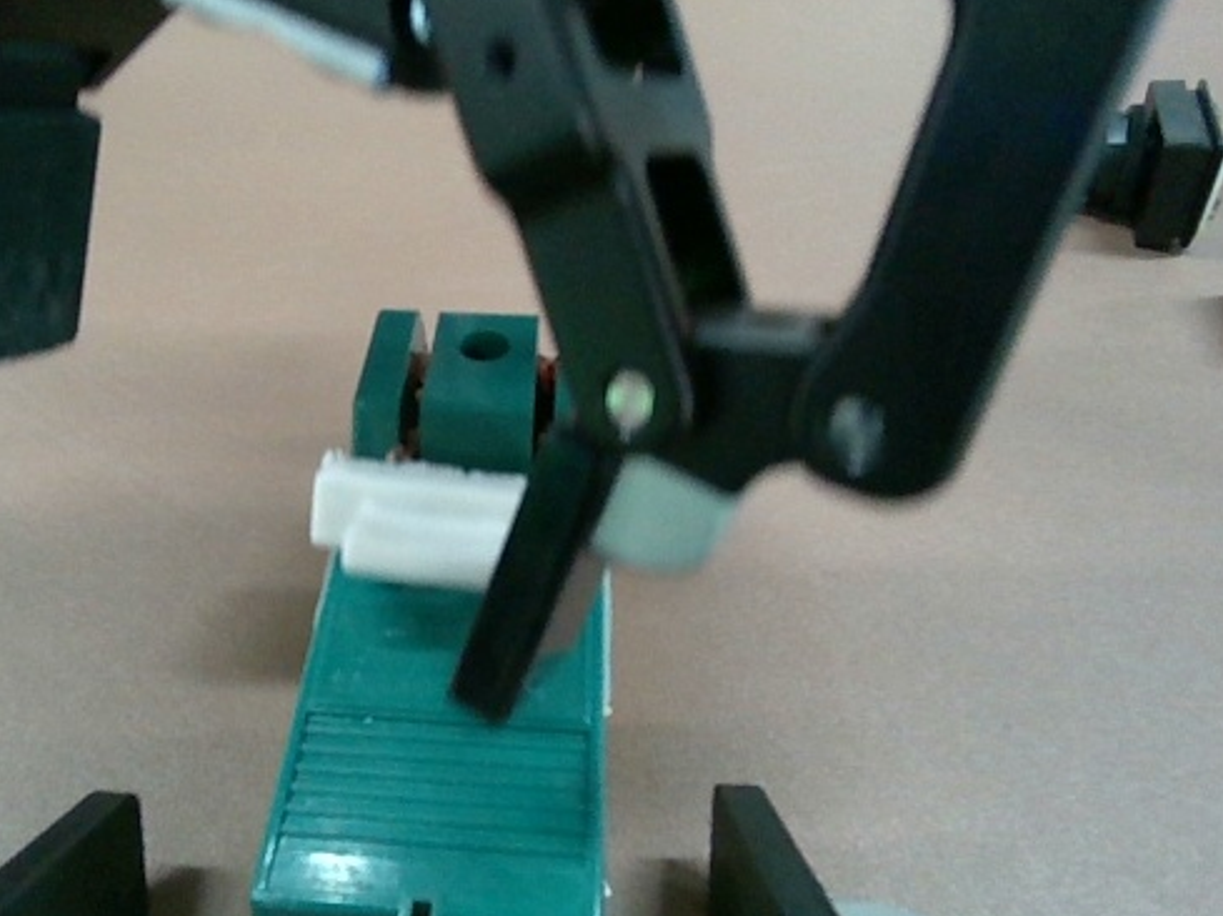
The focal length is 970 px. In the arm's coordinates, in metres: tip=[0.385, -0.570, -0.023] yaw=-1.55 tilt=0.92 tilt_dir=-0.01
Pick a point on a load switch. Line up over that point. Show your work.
Load switch: at (438, 792)
Where the gripper would land: (422, 840)
Gap right in the picture ~ 0.005 m
Gap up in the picture ~ -0.016 m, ignoring height (the point only appears above the landing spot because of the viewpoint)
Picture right, in the arm's axes = (cos(yaw), sin(yaw)) = (cos(-1.55), sin(-1.55)) = (0.021, -1.000)
Picture up, in the arm's axes = (-sin(yaw), cos(yaw)) = (1.000, 0.021)
Move = gap right * picture right + gap up * picture up = 0.005 * (0.021, -1.000) + (-0.016) * (1.000, 0.021) = (-0.016, -0.005) m
New position = tip + move = (0.385, -0.570) + (-0.016, -0.005) = (0.369, -0.575) m
Distance to move = sqrt((-0.016)**2 + (-0.005)**2) = 0.017 m
Lined up before moving (within 0.02 m)? 0.017 < 0.02, so yes
